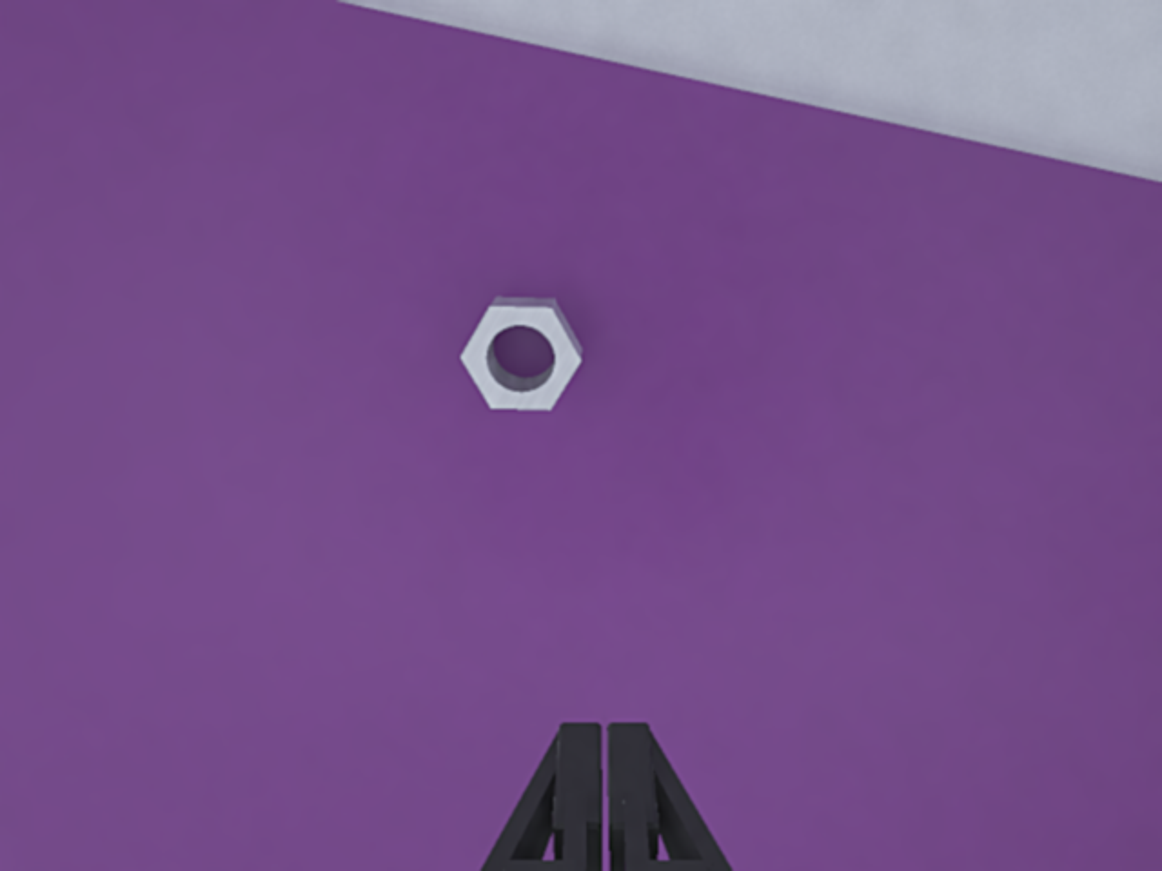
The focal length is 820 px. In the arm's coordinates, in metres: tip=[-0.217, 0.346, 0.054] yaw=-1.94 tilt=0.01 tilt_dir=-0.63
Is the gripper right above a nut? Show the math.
Nut: at (507, 383)
Where the gripper would land: (602, 599)
Offset right in the picture ≈ -0.015 m
Offset up in the picture ≈ 0.042 m
Picture right, in the arm's axes = (cos(yaw), sin(yaw)) = (cos(-1.94), sin(-1.94)) = (-0.361, -0.933)
Picture up, in the arm's axes = (-sin(yaw), cos(yaw)) = (0.933, -0.361)
Move = offset right * picture right + offset up * picture up = -0.015 * (-0.361, -0.933) + 0.042 * (0.933, -0.361) = (0.045, -0.001) m
Target = tip + move = (-0.217, 0.346) + (0.045, -0.001) = (-0.172, 0.345) m
Distance to move = sqrt(0.045^2 + (-0.001)^2) = 0.045 m
Lined up (within 0.02 m)? 0.045 >= 0.02, so no
